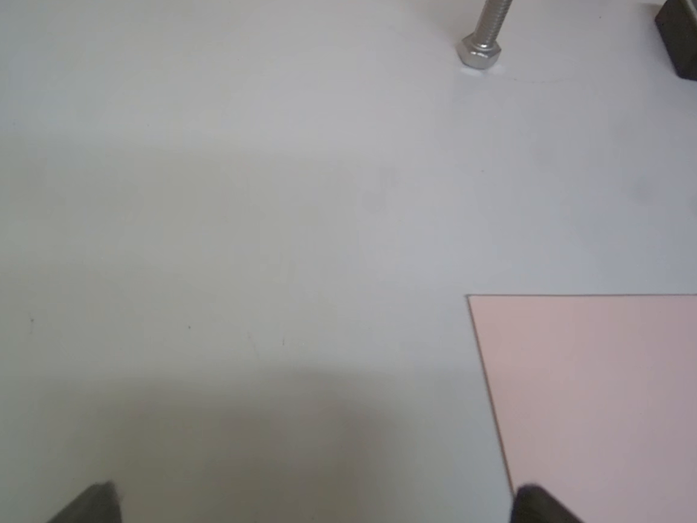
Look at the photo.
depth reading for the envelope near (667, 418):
16.3 cm
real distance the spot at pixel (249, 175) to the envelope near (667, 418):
19.8 cm
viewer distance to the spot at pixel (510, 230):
20.0 cm
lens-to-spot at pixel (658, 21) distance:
31.1 cm
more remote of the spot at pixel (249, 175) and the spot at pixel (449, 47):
the spot at pixel (449, 47)
